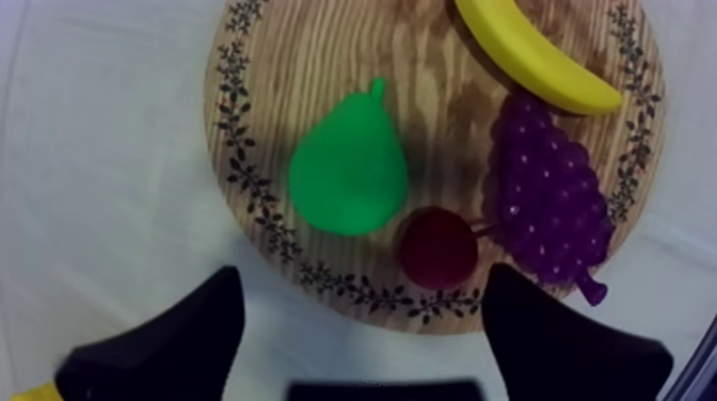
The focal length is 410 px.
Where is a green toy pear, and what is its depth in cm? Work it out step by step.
Position in the image: (347, 169)
Edge pixels: (330, 113), (361, 234)
Size in pixels = √((361 − 330)² + (234 − 113)²) = 125 px
Real size ≈ 7.1 cm
Depth = focal length × real size / size in pixels = 410 × 7.1 / 125 = 23.3 cm
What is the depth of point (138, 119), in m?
0.28
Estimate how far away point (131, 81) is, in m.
0.28
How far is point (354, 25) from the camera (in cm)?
25.6
